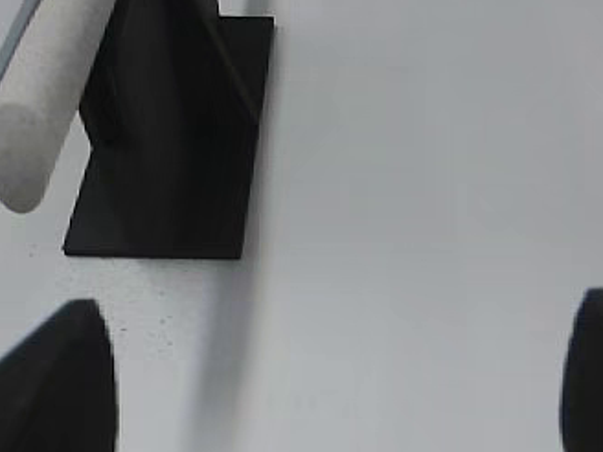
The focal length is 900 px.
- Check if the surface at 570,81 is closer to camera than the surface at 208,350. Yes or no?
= no
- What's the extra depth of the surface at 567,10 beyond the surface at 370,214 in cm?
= 7.6
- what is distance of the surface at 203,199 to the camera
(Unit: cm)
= 42.1
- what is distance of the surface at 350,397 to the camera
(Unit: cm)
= 36.4
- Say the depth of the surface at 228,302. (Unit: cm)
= 39.3
